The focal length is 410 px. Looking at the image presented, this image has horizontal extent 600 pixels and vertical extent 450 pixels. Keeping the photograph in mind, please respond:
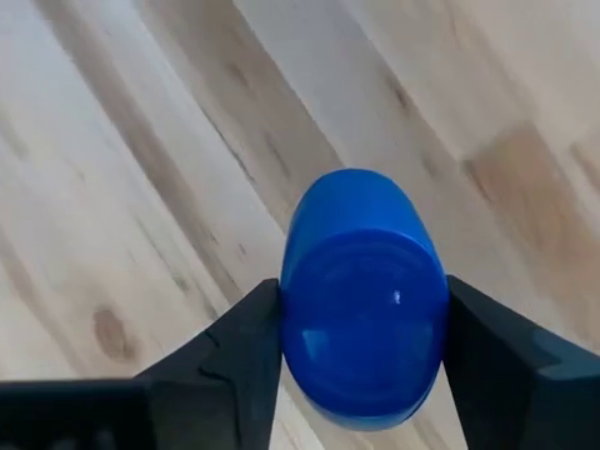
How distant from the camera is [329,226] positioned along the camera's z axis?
9.1 cm

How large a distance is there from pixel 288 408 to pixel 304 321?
0.14 metres

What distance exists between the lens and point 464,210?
0.19 m

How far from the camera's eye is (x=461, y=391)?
84 millimetres

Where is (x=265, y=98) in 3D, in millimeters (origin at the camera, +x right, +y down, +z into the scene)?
(-17, -63, 202)

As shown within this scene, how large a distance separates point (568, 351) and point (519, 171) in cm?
14.1

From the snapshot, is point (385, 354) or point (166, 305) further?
point (166, 305)

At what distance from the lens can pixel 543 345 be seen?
6.6 cm

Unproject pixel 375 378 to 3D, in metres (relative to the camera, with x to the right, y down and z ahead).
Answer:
(0.017, 0.034, 0.088)

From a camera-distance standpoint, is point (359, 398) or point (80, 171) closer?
point (359, 398)

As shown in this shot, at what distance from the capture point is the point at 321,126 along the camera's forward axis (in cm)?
19.8

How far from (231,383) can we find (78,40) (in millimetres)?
225

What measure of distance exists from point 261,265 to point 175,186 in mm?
60

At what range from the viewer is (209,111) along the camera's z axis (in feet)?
0.68

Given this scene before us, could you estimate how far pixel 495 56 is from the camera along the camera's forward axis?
0.602 feet

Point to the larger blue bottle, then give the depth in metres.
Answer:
(364,311), 0.087 metres

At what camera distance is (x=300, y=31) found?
0.20m
